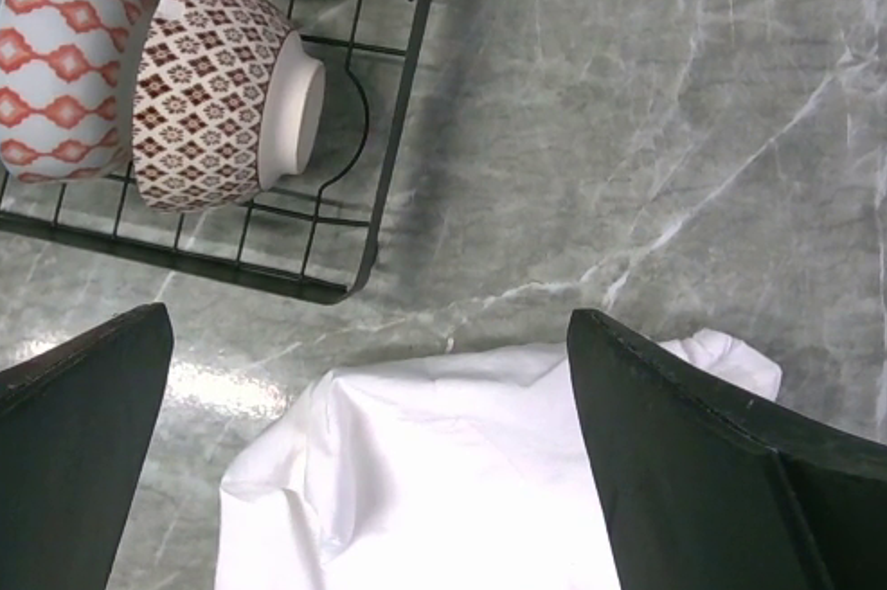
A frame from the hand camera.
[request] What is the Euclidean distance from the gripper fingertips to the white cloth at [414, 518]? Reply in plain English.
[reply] The distance separating the white cloth from the fingertips is 26.6 centimetres.
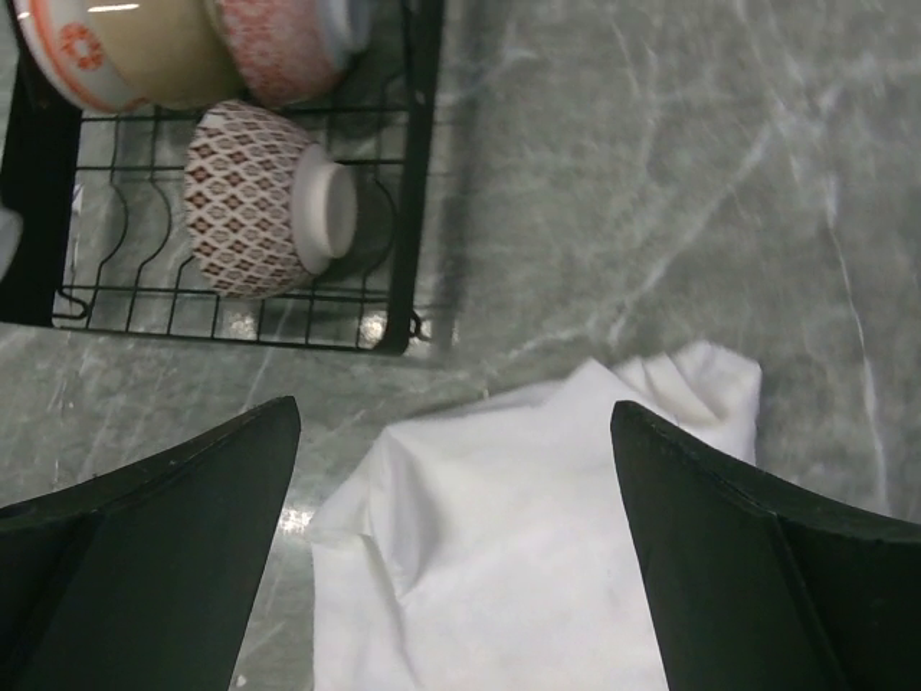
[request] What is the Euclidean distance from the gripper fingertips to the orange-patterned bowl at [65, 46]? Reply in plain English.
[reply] The distance separating the orange-patterned bowl at [65, 46] from the fingertips is 36.3 centimetres.
